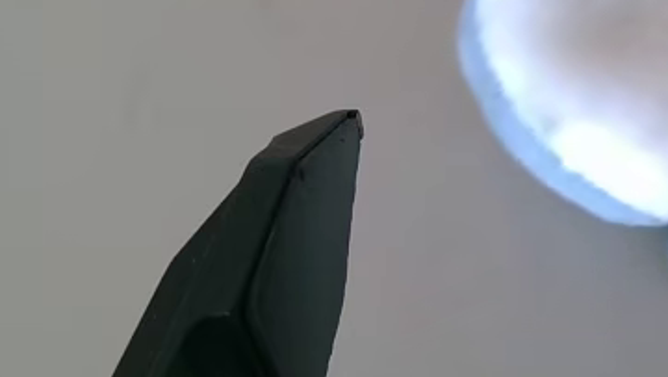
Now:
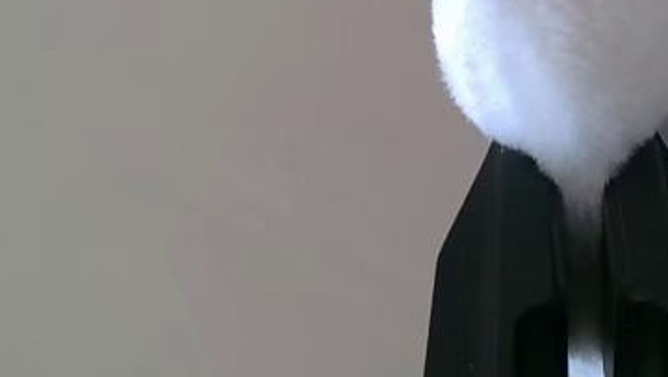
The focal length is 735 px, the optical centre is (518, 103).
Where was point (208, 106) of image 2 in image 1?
out of view
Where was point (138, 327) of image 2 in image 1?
out of view
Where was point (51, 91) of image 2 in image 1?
out of view
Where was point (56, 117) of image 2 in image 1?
out of view
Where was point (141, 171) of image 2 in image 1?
out of view
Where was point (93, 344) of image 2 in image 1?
out of view
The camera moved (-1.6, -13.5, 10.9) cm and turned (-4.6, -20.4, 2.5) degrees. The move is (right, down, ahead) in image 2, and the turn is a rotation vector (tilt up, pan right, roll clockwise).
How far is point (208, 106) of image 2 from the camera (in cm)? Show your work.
Same point in image 1: out of view, so can't triangulate
Depth ≈ 21.8 cm
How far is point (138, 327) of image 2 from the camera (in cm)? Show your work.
Same point in image 1: out of view, so can't triangulate
Depth ≈ 18.6 cm
